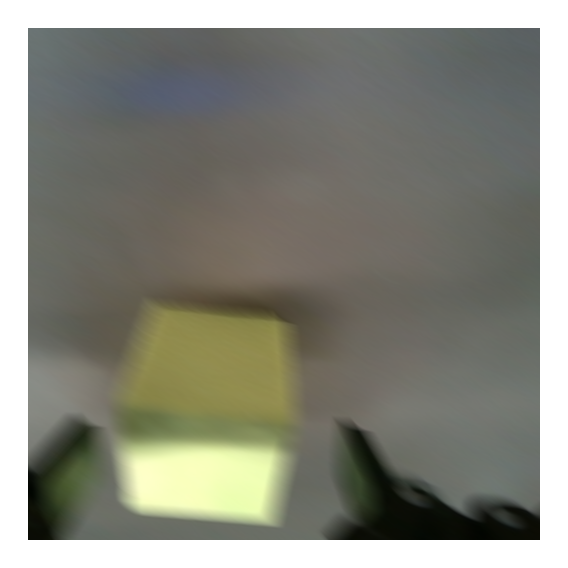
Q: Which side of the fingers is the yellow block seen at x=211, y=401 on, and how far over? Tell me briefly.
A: Probably 0.1 cm left.
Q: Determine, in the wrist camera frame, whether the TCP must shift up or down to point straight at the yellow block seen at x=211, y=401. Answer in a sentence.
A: Move up in the image.
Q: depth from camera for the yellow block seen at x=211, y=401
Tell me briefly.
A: Somewhere near 13.9 cm.
